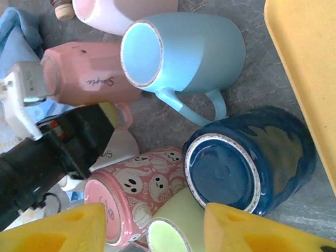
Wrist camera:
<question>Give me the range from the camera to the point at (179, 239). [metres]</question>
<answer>0.243 m</answer>
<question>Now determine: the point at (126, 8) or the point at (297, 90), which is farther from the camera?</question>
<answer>The point at (126, 8)</answer>
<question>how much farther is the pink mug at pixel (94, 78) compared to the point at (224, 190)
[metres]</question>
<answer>0.073 m</answer>
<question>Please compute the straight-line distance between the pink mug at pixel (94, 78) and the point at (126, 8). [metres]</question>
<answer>0.081 m</answer>
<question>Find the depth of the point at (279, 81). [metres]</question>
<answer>0.261 m</answer>
